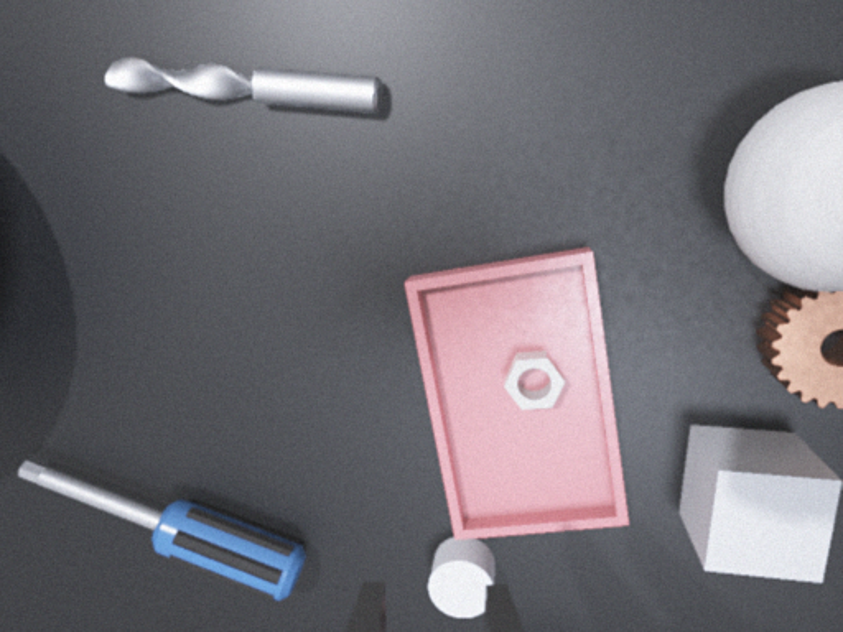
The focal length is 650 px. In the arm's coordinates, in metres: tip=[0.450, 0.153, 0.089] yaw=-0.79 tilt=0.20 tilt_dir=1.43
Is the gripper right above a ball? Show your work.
Ball: at (792, 191)
Going straight down, the gripper lands at: (480, 370)
Error right in the picture ≈ 0.085 m
Error up in the picture ≈ 0.073 m
Picture right, in the arm's axes = (cos(yaw), sin(yaw)) = (cos(-0.79), sin(-0.79)) = (0.704, -0.710)
Picture up, in the arm's axes = (-sin(yaw), cos(yaw)) = (0.710, 0.704)
Move = error right × picture right + error up × picture up = 0.085 × (0.704, -0.710) + 0.073 × (0.710, 0.704) = (0.112, -0.009) m
Target = tip + move = (0.450, 0.153) + (0.112, -0.009) = (0.562, 0.144) m
Length of the move = √(0.112² + (-0.009)²) = 0.112 m
Lined up (within 0.02 m)? 0.112 ≥ 0.02, so no
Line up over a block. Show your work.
Block: at (758, 502)
Going straight down, the gripper lands at: (480, 370)
Error right in the picture ≈ 0.095 m
Error up in the picture ≈ -0.029 m
Picture right, in the arm's axes = (cos(yaw), sin(yaw)) = (cos(-0.79), sin(-0.79)) = (0.704, -0.710)
Picture up, in the arm's axes = (-sin(yaw), cos(yaw)) = (0.710, 0.704)
Move = error right × picture right + error up × picture up = 0.095 × (0.704, -0.710) + (-0.029) × (0.710, 0.704) = (0.046, -0.088) m
Target = tip + move = (0.450, 0.153) + (0.046, -0.088) = (0.496, 0.065) m
Length of the move = √(0.046² + (-0.088)²) = 0.099 m
Already lined up (within 0.02 m)? 0.099 ≥ 0.02, so no
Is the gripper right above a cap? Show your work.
Cap: at (461, 576)
Going straight down, the gripper lands at: (480, 370)
Error right in the picture ≈ -0.004 m
Error up in the picture ≈ -0.082 m
Picture right, in the arm's axes = (cos(yaw), sin(yaw)) = (cos(-0.79), sin(-0.79)) = (0.704, -0.710)
Picture up, in the arm's axes = (-sin(yaw), cos(yaw)) = (0.710, 0.704)
Move = error right × picture right + error up × picture up = -0.004 × (0.704, -0.710) + (-0.082) × (0.710, 0.704) = (-0.061, -0.055) m
Target = tip + move = (0.450, 0.153) + (-0.061, -0.055) = (0.389, 0.098) m
Length of the move = √((-0.061)² + (-0.055)²) = 0.082 m
Lined up (within 0.02 m)? 0.082 ≥ 0.02, so no
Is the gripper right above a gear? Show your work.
Gear: at (801, 341)
Going straight down, the gripper lands at: (480, 370)
Error right in the picture ≈ 0.109 m
Error up in the picture ≈ 0.022 m
Picture right, in the arm's axes = (cos(yaw), sin(yaw)) = (cos(-0.79), sin(-0.79)) = (0.704, -0.710)
Picture up, in the arm's axes = (-sin(yaw), cos(yaw)) = (0.710, 0.704)
Move = error right × picture right + error up × picture up = 0.109 × (0.704, -0.710) + 0.022 × (0.710, 0.704) = (0.092, -0.062) m
Target = tip + move = (0.450, 0.153) + (0.092, -0.062) = (0.542, 0.091) m
Length of the move = √(0.092² + (-0.062)²) = 0.111 m
Lined up (within 0.02 m)? 0.111 ≥ 0.02, so no
